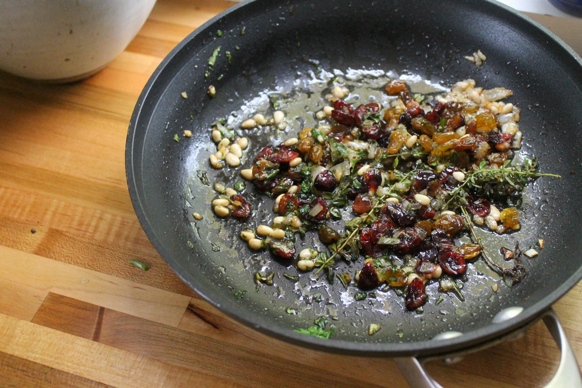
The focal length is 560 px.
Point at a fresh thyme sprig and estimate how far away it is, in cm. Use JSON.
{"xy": [496, 180], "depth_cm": 34.4}
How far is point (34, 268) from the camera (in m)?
0.347
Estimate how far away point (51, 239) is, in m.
0.357
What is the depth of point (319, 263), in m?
0.331
